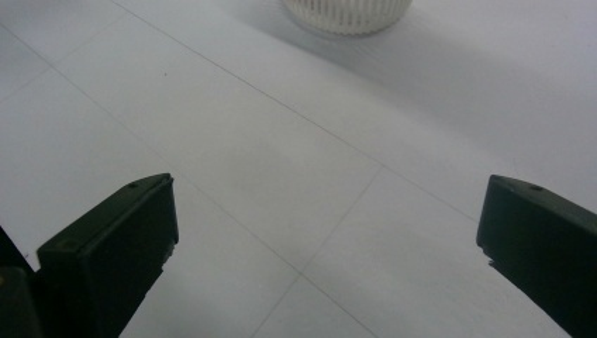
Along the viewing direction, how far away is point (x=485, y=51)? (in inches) 10.0 inches
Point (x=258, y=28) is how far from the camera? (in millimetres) 287 millimetres
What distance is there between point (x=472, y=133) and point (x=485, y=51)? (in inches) 3.3 inches
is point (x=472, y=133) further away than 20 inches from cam no
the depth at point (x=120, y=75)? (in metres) 0.276 metres
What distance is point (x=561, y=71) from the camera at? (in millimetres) 239 millimetres
